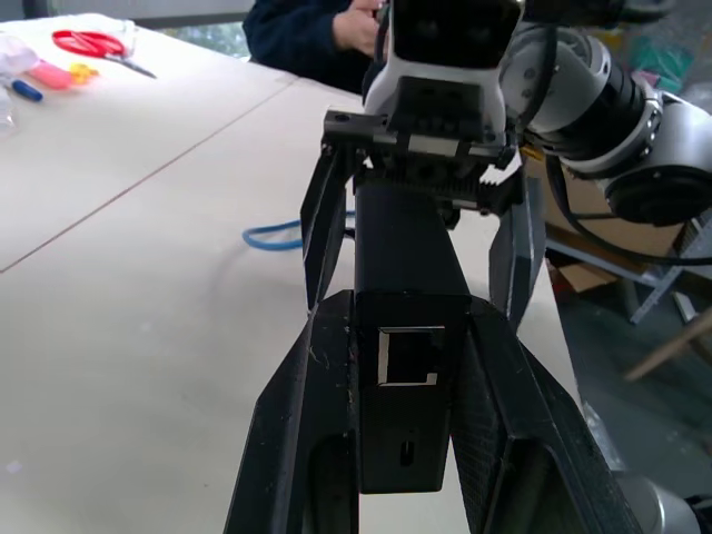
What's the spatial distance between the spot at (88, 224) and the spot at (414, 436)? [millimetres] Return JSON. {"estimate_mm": 329}
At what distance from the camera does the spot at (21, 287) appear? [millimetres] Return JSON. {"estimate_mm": 270}
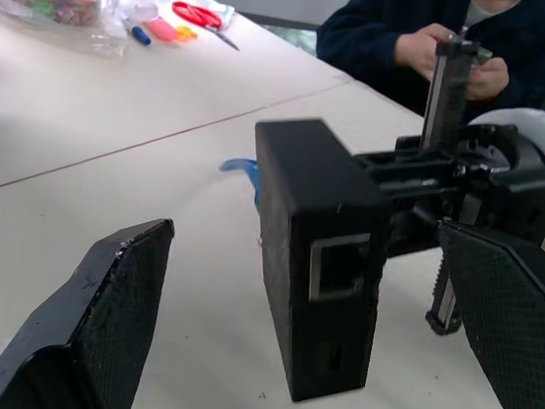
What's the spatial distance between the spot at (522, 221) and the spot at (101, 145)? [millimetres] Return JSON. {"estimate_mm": 280}
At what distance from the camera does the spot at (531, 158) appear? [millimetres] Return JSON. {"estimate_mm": 127}
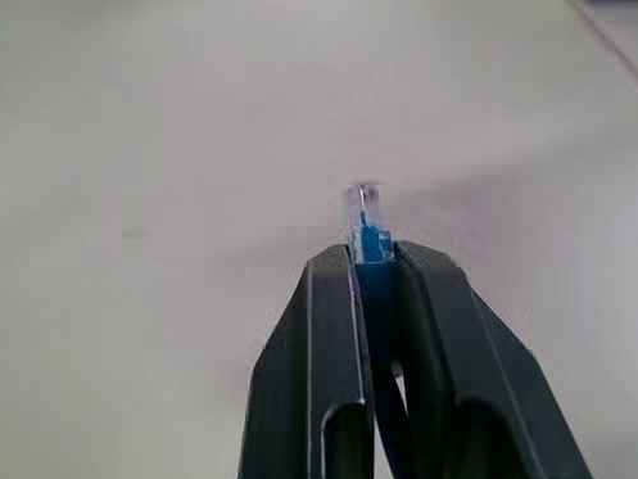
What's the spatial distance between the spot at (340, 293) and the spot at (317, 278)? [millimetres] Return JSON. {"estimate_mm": 6}
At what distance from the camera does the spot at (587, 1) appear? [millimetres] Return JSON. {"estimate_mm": 258}
